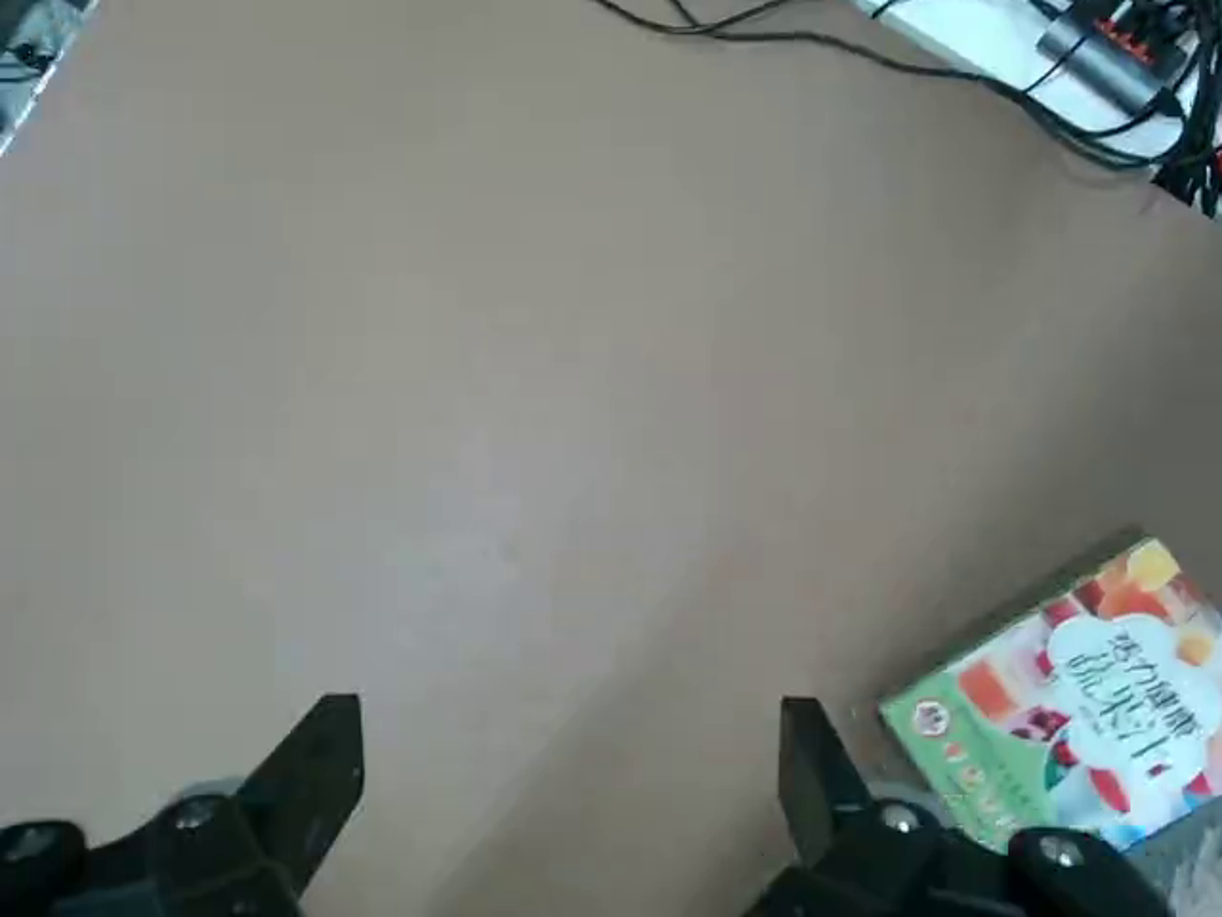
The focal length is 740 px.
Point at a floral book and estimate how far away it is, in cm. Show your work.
Pixel: (1072, 707)
Edge pixels: (1014, 615), (1162, 826)
Apparent size = sqrt((1162 - 1014)^2 + (826 - 615)^2) = 258 px
Physical size: about 17.8 cm
Distance = focal length * physical size / apparent size = 740 * 17.8 / 258 = 51.1 cm
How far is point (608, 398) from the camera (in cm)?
61.0
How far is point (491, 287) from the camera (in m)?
0.628
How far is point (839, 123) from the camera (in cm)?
59.3
